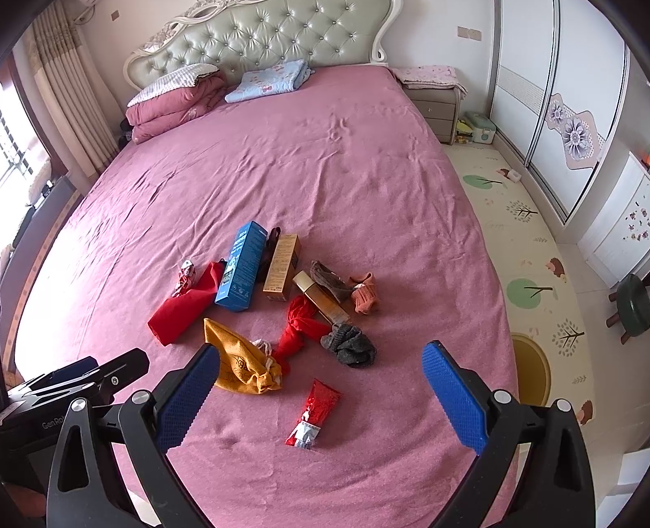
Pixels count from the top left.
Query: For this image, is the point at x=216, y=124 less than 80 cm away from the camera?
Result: no
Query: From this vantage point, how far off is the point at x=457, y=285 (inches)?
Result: approx. 16.4 in
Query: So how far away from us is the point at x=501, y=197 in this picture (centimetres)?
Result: approx. 122.2 cm
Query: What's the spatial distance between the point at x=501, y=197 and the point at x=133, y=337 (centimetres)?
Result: approx. 178.3 cm
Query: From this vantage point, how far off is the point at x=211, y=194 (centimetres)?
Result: approx. 67.2 cm
